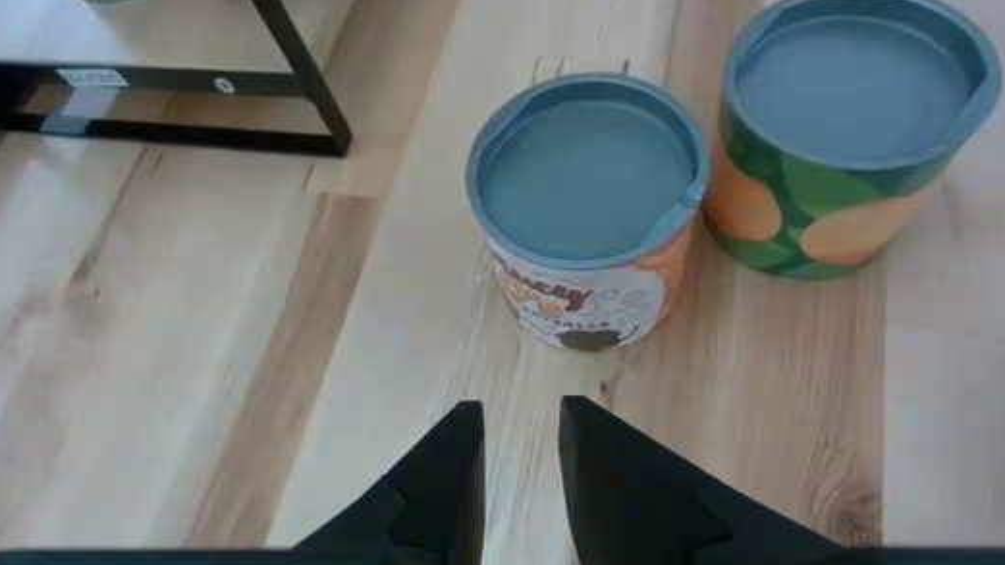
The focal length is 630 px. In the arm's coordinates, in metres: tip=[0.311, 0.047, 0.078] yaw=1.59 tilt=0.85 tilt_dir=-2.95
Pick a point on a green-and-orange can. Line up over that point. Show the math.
Green-and-orange can: pixel (861, 81)
Spot straight below the gripper: (552, 518)
Error right in the picture ~ 0.095 m
Error up in the picture ~ 0.103 m
Picture right, in the arm's axes = (cos(yaw), sin(yaw)) = (cos(1.59), sin(1.59)) = (-0.019, 1.000)
Picture up, in the arm's axes = (-sin(yaw), cos(yaw)) = (-1.000, -0.019)
Move = error right * picture right + error up * picture up = 0.095 * (-0.019, 1.000) + 0.103 * (-1.000, -0.019) = (-0.105, 0.093) m
Goal = tip + move = (0.311, 0.047) + (-0.105, 0.093) = (0.206, 0.140) m
Length of the move = sqrt((-0.105)**2 + 0.093**2) = 0.140 m
Lined up before moving (within 0.02 m)? 0.140 >= 0.02, so no
